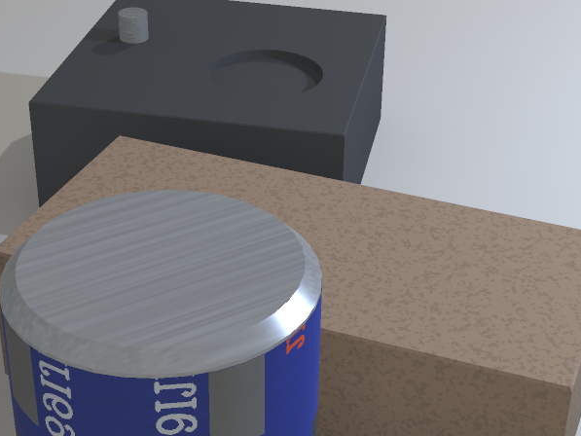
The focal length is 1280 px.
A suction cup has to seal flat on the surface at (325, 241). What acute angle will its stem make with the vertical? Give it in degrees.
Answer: around 0 degrees
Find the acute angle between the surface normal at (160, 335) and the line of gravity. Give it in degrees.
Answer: around 0 degrees
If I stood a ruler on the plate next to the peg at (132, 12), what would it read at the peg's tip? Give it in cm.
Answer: around 1.1 centimetres
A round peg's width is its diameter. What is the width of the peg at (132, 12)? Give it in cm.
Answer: around 1.2 centimetres
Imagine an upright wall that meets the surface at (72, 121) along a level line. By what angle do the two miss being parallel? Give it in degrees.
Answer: around 0 degrees
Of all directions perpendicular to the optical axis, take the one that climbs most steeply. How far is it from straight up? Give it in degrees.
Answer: around 31 degrees
